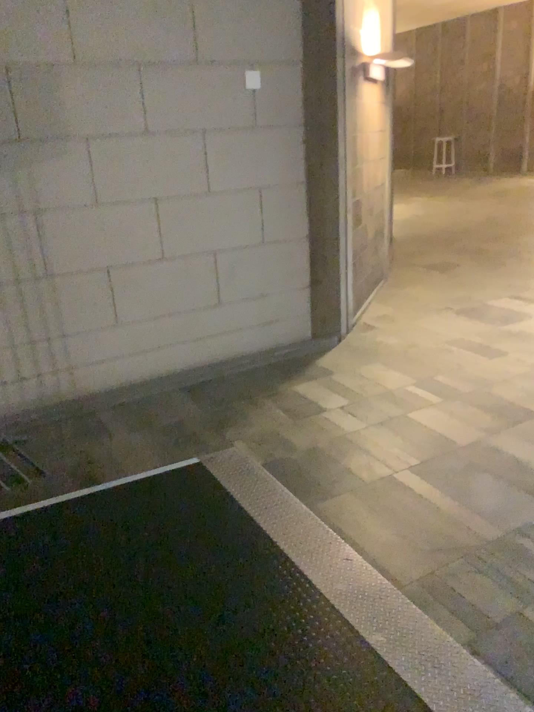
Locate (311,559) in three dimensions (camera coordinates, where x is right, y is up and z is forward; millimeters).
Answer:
(180, -830, 2320)

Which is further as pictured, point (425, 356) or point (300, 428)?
point (425, 356)

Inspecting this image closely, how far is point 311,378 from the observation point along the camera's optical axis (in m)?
4.07

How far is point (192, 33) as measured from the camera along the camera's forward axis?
3.73 m

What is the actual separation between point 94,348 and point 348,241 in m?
2.17

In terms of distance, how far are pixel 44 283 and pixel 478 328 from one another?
3295 millimetres

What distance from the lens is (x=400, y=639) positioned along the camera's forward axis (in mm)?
1929

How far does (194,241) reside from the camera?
4109 mm

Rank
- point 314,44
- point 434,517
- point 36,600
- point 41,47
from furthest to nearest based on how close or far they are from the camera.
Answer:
point 314,44 > point 41,47 > point 434,517 > point 36,600

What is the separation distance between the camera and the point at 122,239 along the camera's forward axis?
3854mm

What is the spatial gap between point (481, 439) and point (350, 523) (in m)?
1.02

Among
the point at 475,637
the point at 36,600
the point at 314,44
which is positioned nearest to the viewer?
the point at 475,637

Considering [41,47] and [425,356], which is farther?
[425,356]

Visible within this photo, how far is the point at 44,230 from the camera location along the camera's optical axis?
3.60 metres

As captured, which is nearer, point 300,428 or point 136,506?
point 136,506

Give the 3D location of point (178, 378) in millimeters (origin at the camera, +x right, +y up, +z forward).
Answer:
(-627, -215, 4211)

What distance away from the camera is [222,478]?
2.91 m

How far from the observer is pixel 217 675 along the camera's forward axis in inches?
71.2

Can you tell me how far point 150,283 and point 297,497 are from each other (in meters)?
1.96

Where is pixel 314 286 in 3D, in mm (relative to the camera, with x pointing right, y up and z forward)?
(385, 491, 4688)

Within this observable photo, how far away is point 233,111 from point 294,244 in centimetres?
106

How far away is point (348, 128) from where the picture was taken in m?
4.45

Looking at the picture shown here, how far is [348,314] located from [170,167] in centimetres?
191
